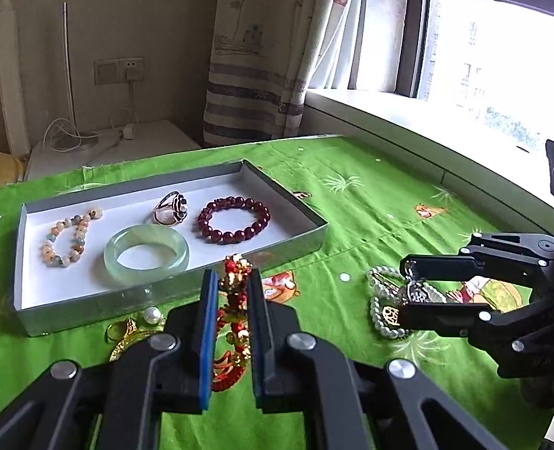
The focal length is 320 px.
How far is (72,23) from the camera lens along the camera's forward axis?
0.724 metres

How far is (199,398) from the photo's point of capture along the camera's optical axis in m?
0.068

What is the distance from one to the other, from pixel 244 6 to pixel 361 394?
936mm

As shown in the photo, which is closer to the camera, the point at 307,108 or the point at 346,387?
the point at 346,387

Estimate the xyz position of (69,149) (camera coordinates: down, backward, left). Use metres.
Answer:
(-0.221, -0.801, 0.613)

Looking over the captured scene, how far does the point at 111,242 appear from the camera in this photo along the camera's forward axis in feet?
0.874

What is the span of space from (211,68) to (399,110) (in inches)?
21.74

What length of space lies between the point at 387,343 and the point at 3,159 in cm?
106.2

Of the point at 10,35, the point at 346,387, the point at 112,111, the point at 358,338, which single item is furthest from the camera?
the point at 112,111

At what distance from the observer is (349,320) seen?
262 mm

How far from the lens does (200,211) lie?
36.3cm

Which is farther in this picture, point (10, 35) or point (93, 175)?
point (10, 35)

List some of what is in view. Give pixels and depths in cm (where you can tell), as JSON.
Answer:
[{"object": "window ledge", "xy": [418, 124]}, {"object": "nightstand", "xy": [108, 145], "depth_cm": 85.6}, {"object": "jade bangle", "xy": [146, 260]}, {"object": "grey tray", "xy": [77, 318], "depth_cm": 20.2}, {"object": "dark red bead bracelet", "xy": [234, 218]}, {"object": "pastel bead bracelet", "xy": [66, 239]}]

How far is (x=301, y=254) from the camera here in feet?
1.044

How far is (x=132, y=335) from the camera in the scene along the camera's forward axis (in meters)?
0.212

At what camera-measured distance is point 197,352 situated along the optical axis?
0.079 m

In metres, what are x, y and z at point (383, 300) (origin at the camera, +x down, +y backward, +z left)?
(0.069, -0.277, -0.098)

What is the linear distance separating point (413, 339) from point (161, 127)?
40.50 inches
